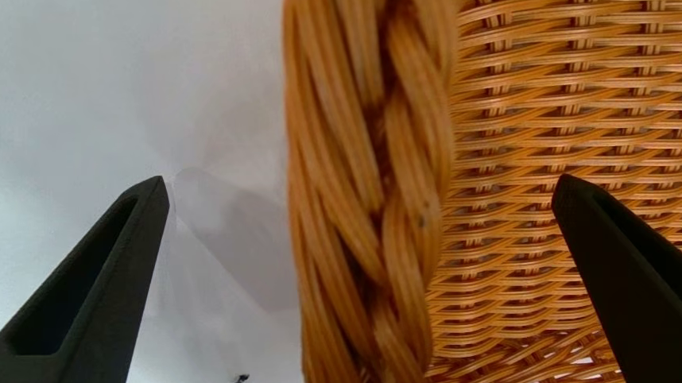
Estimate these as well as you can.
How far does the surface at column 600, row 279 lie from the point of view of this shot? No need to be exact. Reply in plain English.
About 103 millimeters from the camera.
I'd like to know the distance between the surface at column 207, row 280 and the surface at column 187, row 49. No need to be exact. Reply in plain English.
Looks like 64 millimeters.
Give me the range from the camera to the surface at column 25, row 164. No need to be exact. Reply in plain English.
About 117 millimeters.
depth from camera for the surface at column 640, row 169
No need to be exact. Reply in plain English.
Looks like 166 millimeters.
